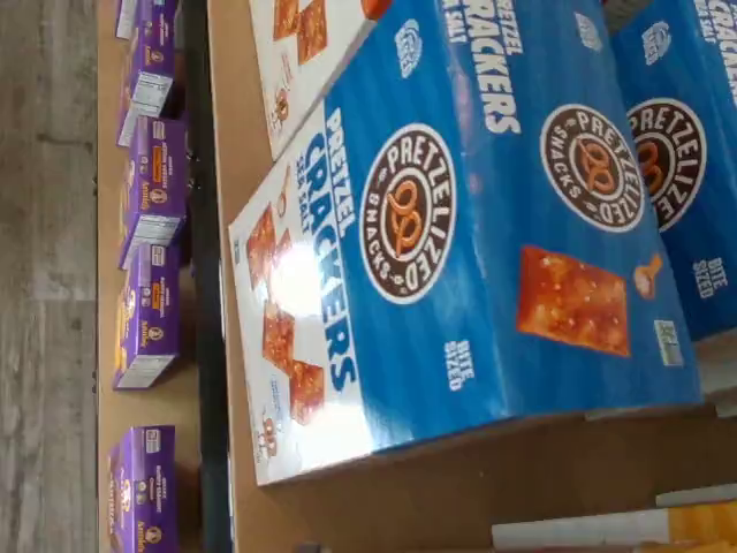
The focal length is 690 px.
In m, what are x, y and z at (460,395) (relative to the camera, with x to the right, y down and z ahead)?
(0.022, 0.029, 0.190)

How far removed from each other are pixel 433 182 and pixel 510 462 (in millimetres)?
264

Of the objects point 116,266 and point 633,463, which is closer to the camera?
point 633,463

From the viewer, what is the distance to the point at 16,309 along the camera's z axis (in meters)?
1.010

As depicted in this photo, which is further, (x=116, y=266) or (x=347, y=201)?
(x=116, y=266)

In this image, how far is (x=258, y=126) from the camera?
42.0 centimetres

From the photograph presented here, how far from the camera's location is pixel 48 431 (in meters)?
0.974

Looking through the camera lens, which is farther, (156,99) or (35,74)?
(35,74)

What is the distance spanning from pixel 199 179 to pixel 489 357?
0.316 meters

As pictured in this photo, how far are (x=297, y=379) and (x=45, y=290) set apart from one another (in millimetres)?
871

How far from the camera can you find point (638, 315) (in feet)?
0.643

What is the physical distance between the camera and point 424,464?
0.397 metres

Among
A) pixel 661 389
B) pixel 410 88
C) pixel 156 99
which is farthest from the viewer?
pixel 156 99

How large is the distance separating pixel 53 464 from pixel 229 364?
73.2 cm

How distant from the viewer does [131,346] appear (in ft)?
2.717

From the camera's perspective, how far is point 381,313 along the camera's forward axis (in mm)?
231

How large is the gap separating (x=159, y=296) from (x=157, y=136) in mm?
214

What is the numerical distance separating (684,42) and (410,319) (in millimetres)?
164

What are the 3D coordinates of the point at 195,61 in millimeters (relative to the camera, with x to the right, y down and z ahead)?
(-124, -153, 471)

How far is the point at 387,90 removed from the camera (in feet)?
0.764

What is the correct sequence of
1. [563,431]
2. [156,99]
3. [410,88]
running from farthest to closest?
[156,99], [563,431], [410,88]

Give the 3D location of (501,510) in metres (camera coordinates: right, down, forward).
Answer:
(0.072, 0.130, 0.410)

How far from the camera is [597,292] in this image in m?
0.191
